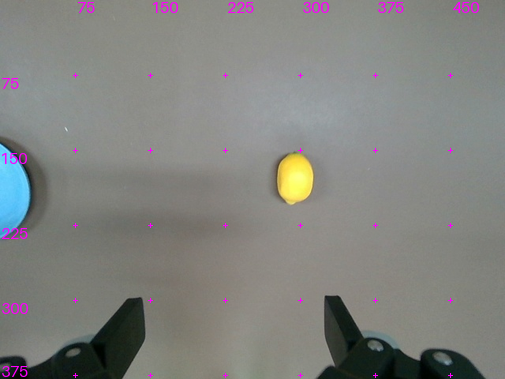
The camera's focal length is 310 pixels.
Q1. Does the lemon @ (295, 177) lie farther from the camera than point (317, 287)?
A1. No

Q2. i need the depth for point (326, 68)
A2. 538 mm

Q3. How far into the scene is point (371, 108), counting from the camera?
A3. 552 mm

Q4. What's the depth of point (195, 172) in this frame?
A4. 565 mm

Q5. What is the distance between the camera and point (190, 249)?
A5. 591 mm

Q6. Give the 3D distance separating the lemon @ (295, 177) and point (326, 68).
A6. 206 mm

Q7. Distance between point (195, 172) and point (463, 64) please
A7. 520 mm

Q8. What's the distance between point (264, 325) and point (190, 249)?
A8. 218 mm

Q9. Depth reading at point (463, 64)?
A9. 542 mm

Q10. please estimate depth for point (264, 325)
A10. 623 mm

